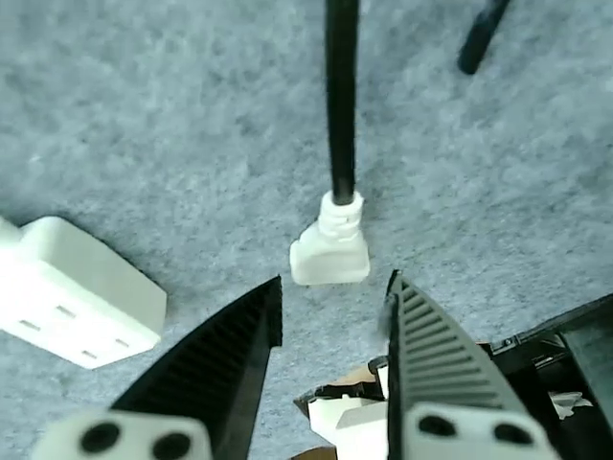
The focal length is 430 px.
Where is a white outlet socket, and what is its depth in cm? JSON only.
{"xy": [78, 307], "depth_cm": 11.3}
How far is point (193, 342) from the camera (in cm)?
9.8
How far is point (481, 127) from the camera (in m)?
0.109
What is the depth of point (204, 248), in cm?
13.3
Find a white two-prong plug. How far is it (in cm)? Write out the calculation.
Pixel: (330, 254)
Edges: (297, 239), (363, 235)
Size in pixels = √((363 - 297)² + (239 - 235)²) = 66 px
Real size ≈ 2.0 cm
Depth = focal length × real size / size in pixels = 430 × 2.0 / 66 = 13.0 cm
